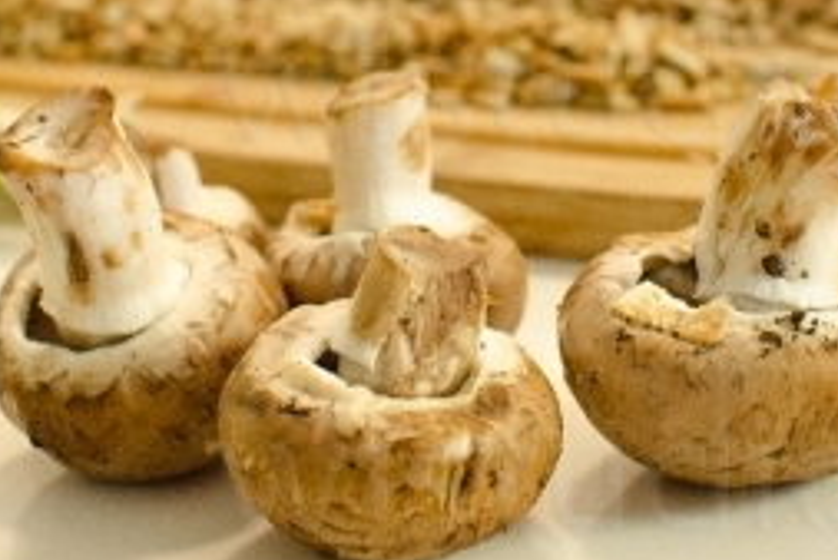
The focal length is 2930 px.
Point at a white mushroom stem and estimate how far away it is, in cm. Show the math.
Position in the image: (87, 220)
Edges: (48, 101), (127, 336)
Span in pixels = √((127 - 48)² + (336 - 101)²) = 248 px
Real span ≈ 3.3 cm
Distance from the camera = focal length · real span / span in pixels = 2930 · 3.3 / 248 = 39.0 cm
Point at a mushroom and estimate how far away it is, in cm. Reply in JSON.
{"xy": [760, 309], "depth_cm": 38.4}
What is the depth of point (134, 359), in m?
0.388
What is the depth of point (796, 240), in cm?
38.2
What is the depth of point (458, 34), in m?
0.489
